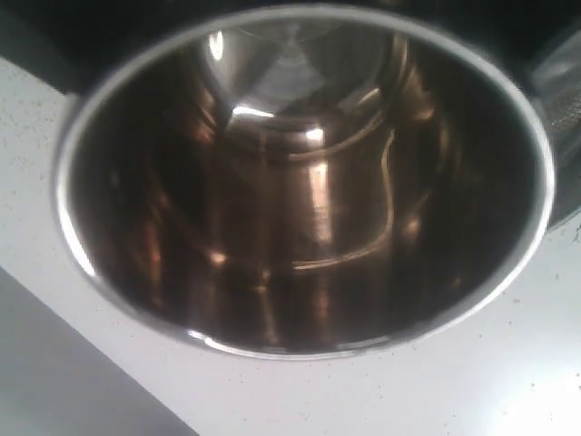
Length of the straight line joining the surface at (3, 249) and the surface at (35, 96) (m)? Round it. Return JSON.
{"answer_m": 0.16}
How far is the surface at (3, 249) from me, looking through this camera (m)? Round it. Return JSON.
{"answer_m": 0.40}
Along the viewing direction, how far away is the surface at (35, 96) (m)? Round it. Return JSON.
{"answer_m": 0.30}
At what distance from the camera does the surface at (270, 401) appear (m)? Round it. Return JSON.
{"answer_m": 0.47}
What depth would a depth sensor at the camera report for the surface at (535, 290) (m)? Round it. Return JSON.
{"answer_m": 0.33}
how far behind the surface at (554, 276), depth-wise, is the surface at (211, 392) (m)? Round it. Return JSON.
{"answer_m": 0.15}
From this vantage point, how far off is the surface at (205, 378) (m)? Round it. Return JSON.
{"answer_m": 0.46}
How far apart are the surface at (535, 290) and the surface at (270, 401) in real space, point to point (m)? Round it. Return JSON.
{"answer_m": 0.27}
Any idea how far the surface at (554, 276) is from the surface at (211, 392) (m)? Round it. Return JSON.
{"answer_m": 0.34}
